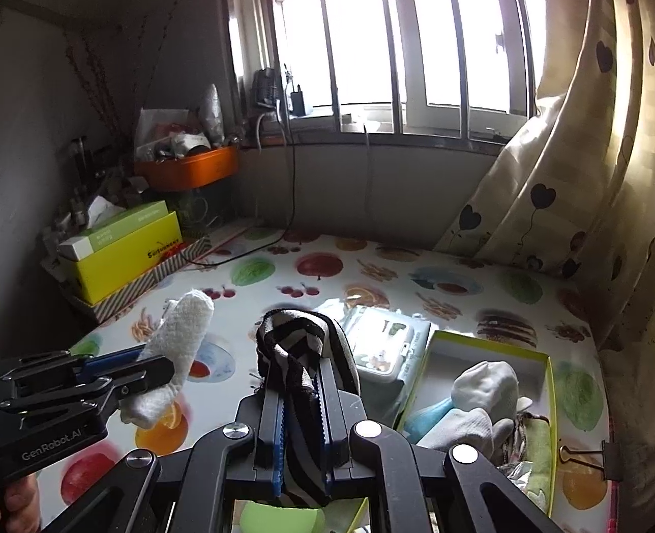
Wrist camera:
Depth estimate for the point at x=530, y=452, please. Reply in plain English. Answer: Looks like 18.7 cm.
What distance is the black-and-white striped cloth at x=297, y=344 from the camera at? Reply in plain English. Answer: The depth is 11.0 cm.
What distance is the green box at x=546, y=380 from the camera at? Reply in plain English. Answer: 26.9 cm, roughly.
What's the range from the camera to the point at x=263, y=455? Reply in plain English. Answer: It's about 6.9 cm away.
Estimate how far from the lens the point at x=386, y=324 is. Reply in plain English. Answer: Depth: 31.9 cm.
